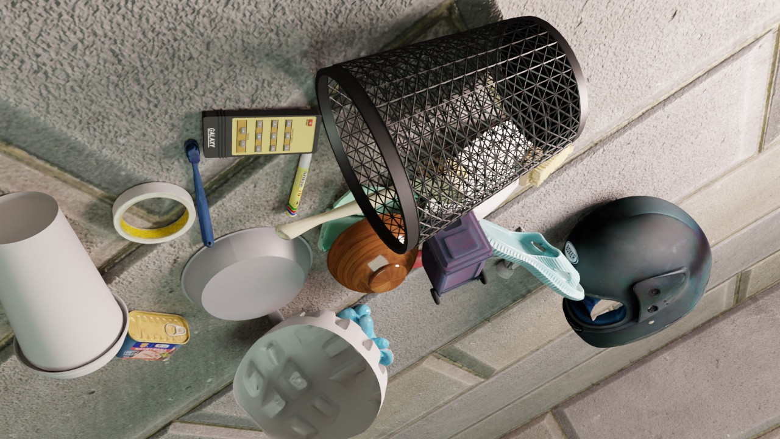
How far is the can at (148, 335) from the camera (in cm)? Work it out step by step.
Edge pixels: (125, 337), (189, 337)
Physical size parallel to the image plane ≈ 9.8 cm
Size in the image = 189 − 125 = 64 px
Focal length ≈ 560 px
Depth = focal length × physical size / size in the image = 560 × 9.8 / 64 = 85.8 cm
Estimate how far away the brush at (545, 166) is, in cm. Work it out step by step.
Edge pixels: (519, 184), (574, 146)
Physical size parallel to the image plane ≈ 10.5 cm
Size in the image = √((574 − 519)² + (184 − 146)²) = 67 px
Depth = focal length × physical size / size in the image = 560 × 10.5 / 67 = 87.8 cm
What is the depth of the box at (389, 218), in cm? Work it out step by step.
Edge pixels: (319, 234), (404, 223)
Physical size parallel to the image plane ≈ 13.2 cm
Size in the image = √((404 − 319)² + (234 − 223)²) = 86 px
Depth = focal length × physical size / size in the image = 560 × 13.2 / 86 = 86.0 cm
